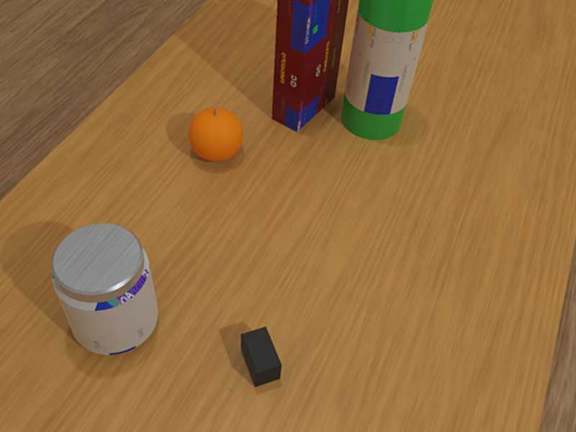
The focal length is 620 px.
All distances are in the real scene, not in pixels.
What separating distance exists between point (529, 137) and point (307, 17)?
329mm

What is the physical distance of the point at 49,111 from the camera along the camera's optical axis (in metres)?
1.706

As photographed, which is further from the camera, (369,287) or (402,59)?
(402,59)

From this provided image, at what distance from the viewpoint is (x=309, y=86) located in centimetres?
71.8

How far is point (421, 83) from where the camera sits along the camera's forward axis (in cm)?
83.1

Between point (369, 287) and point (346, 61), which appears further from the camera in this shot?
point (346, 61)

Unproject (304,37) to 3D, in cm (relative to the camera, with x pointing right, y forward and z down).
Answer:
(1.7, 65.3, -18.7)

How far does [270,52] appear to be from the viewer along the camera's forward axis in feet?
2.804

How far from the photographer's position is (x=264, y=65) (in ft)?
2.744

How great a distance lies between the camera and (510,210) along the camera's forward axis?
692mm

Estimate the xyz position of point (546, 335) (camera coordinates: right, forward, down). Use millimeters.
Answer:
(246, 592, 113)

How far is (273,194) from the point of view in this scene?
0.688 metres

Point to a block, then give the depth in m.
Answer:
[261, 356], 0.528 m

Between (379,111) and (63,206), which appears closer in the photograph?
(63,206)

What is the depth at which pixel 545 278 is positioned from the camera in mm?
635

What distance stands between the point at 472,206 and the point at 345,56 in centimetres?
29.5

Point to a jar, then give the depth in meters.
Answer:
(105, 288), 0.481 meters

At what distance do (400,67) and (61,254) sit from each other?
15.71 inches

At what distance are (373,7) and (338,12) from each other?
0.222ft
